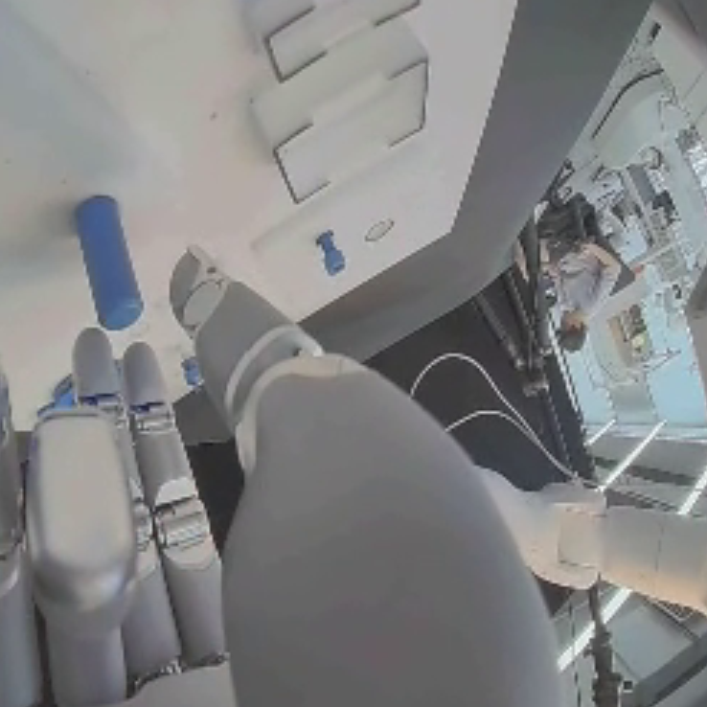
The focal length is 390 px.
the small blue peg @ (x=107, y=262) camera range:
10.7 cm
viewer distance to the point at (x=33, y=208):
10.4 cm
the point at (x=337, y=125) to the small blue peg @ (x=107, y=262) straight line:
9.5 cm
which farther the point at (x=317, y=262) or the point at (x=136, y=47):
the point at (x=317, y=262)
